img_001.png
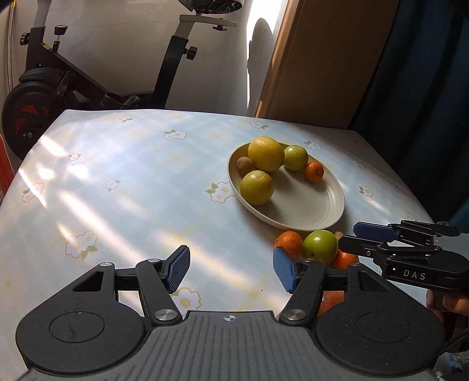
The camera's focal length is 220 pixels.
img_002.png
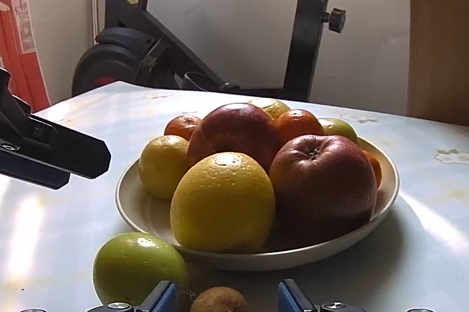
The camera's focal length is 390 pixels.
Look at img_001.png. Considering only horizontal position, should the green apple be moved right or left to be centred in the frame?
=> left
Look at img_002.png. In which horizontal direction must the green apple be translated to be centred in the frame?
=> right
